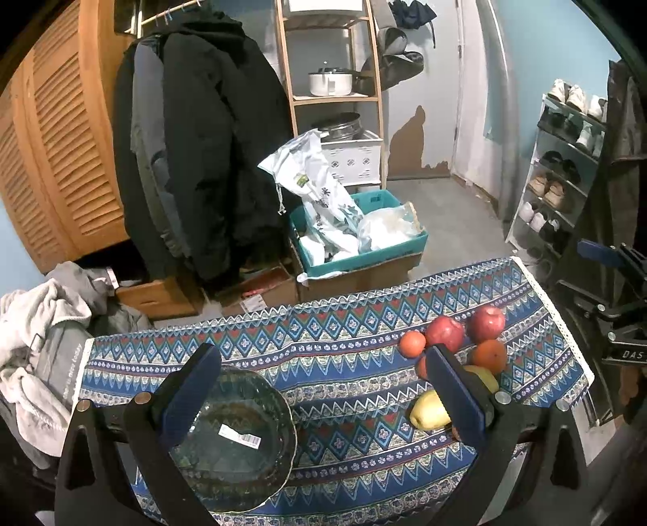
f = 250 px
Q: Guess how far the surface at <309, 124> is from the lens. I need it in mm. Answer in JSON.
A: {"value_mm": 878}
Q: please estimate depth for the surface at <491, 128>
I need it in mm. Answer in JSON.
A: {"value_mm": 1184}
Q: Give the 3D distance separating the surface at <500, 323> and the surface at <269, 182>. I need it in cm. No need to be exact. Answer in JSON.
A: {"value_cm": 60}
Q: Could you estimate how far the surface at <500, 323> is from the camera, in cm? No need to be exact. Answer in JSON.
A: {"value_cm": 35}
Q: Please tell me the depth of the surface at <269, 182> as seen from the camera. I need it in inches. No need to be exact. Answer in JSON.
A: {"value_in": 23}
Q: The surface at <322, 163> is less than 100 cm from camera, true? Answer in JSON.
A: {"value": true}
